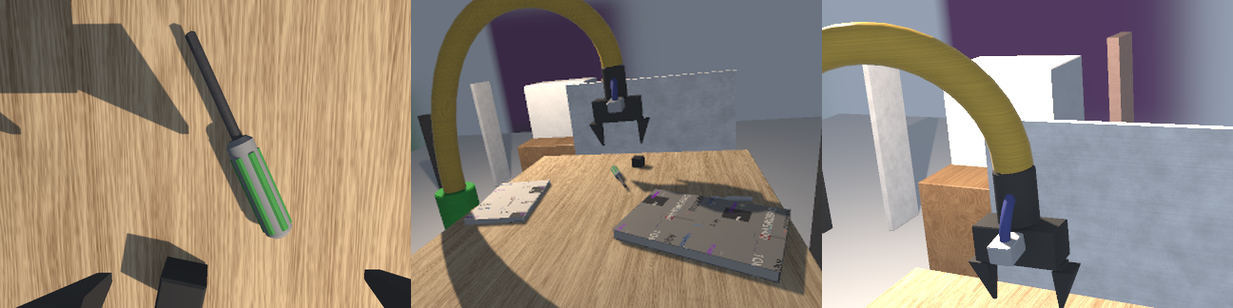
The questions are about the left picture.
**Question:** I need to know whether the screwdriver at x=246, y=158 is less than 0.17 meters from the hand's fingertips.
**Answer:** Yes.

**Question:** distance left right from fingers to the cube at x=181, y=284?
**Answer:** Roughly 2.5 centimeters left for the cube at x=181, y=284.

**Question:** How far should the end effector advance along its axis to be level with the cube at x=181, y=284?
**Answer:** About 4.9 centimeters, forward only.

